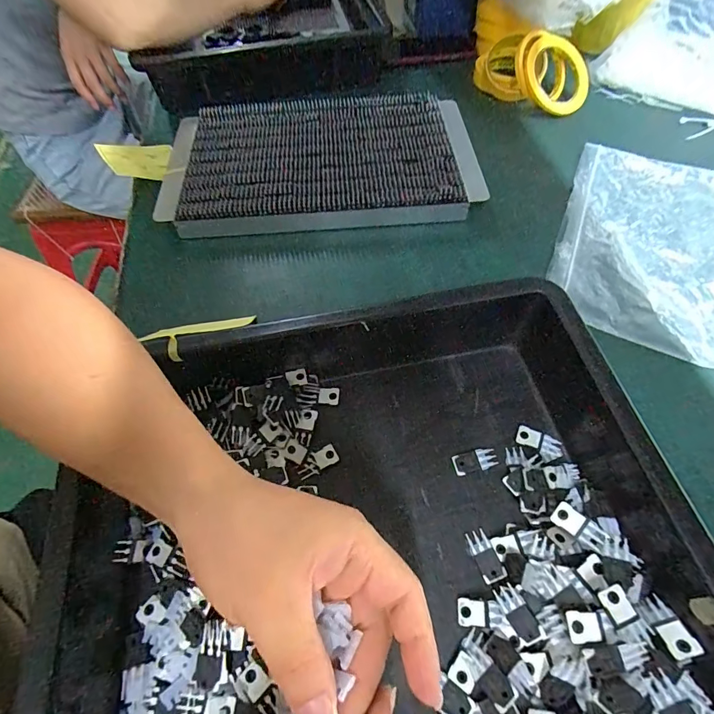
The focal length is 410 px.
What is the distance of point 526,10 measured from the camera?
605mm

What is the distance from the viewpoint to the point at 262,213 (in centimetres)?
45.5

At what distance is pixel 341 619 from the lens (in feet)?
0.65

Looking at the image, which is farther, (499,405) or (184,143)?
(184,143)

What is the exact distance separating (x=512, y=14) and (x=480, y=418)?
657mm

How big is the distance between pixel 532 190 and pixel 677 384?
0.29 meters

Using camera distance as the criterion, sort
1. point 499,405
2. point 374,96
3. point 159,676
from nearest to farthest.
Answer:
point 159,676
point 499,405
point 374,96

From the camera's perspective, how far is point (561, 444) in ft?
1.07

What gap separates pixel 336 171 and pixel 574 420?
377 millimetres

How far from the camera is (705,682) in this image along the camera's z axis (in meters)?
0.23

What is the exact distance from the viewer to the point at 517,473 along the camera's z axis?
31.0cm

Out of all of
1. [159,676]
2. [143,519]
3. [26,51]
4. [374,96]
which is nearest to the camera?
[159,676]

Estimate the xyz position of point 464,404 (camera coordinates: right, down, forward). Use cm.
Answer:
(9.2, 4.1, 34.9)

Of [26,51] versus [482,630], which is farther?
[26,51]

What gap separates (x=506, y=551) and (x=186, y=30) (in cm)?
82.7

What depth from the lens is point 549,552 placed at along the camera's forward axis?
0.27 metres

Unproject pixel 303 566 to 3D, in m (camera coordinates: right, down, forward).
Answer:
(-0.024, 0.095, 0.186)

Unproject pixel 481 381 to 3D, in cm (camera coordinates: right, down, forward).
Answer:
(10.9, 2.1, 35.9)

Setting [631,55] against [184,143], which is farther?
[631,55]

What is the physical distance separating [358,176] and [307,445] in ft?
1.09

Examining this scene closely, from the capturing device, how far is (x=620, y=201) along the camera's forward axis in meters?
0.49

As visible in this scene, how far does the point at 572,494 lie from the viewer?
0.29 metres

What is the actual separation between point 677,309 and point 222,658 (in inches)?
19.17
